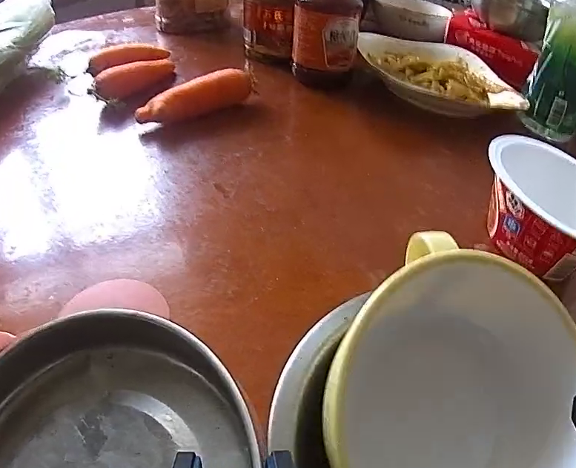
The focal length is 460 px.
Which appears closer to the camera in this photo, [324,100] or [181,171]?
[181,171]

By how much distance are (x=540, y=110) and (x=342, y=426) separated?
0.432m

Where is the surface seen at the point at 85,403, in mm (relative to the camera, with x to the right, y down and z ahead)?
(-72, 58, 143)

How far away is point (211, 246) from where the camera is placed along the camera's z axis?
259 millimetres

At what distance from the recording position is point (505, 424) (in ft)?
0.467

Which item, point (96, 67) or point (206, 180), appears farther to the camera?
point (96, 67)

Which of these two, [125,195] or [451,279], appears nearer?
[451,279]

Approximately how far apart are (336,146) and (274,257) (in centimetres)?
13.4

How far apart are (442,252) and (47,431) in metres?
0.154

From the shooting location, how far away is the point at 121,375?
0.147m

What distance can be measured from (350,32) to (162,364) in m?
0.359

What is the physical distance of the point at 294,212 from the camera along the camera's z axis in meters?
0.287

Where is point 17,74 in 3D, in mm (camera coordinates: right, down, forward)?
(-302, -208, 448)

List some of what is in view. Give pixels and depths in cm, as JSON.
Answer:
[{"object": "yellow-rimmed white bowl", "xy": [457, 416], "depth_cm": 14.2}, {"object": "counter", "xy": [168, 231], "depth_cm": 26.6}, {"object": "round metal plate", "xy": [87, 446], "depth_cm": 13.3}]

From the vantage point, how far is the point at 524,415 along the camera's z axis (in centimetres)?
14.3

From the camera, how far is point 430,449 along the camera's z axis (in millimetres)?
135

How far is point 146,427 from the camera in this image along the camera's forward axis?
136mm

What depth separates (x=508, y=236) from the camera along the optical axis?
0.269 m
